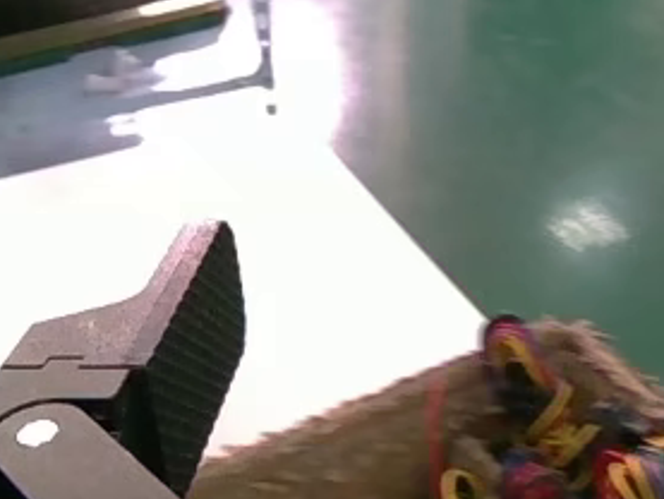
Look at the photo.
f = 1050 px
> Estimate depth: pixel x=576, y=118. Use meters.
2.36
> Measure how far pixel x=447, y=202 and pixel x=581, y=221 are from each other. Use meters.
0.28
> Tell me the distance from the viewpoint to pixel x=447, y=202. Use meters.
2.12
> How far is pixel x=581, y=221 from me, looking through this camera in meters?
2.05
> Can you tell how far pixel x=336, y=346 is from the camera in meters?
0.90
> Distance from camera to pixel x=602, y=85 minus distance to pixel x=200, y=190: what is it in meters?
1.39
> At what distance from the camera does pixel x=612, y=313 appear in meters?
1.82
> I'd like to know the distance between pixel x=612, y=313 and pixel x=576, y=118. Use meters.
0.68
